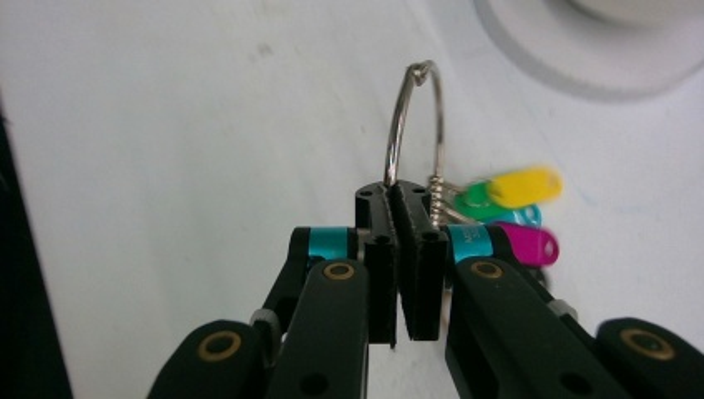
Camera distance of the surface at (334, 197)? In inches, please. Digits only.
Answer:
8.4
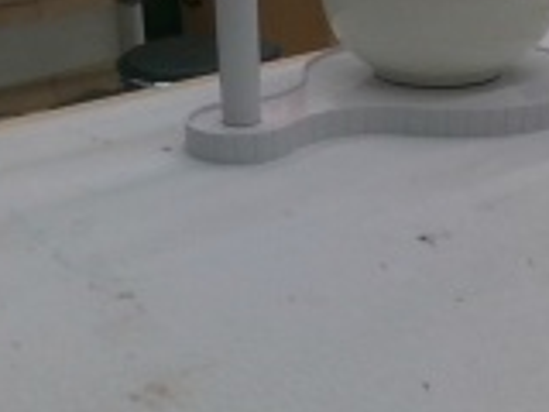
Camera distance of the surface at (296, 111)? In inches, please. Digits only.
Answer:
15.8
